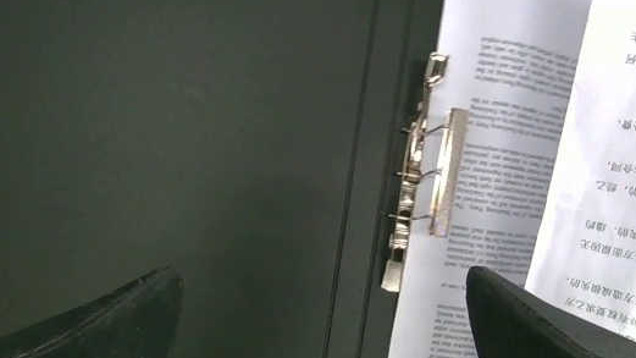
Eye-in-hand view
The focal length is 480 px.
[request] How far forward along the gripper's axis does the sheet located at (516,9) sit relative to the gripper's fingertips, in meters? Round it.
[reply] Looks like 0.18 m.
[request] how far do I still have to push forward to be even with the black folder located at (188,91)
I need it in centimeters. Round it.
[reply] Roughly 13 cm ahead of the tips.
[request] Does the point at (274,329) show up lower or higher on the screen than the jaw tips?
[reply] In the 2D image, the point at (274,329) appears lower than the jaw tips.
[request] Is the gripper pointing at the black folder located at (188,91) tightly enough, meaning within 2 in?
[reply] No
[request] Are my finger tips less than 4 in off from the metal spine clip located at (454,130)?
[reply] No
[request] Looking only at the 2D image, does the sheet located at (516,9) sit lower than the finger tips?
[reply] No.
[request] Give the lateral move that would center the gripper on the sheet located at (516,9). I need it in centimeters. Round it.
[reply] About 11 cm right, I think.
